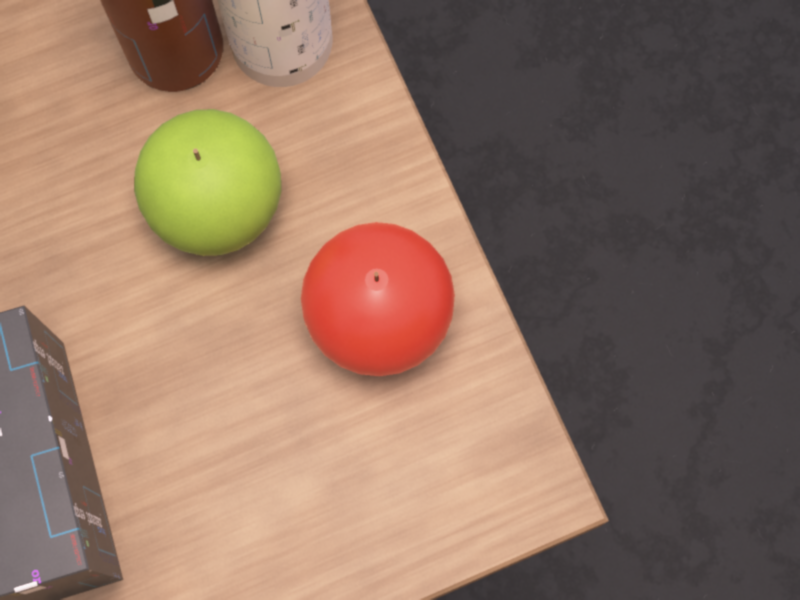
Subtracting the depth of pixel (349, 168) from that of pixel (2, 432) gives -11.5 cm.
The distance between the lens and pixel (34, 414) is 60.9 cm.
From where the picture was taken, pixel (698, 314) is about 148.1 cm away.
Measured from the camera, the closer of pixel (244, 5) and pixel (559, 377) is pixel (244, 5).
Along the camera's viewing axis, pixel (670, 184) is 152.0 cm out.
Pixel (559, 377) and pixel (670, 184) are 25.9 cm apart.
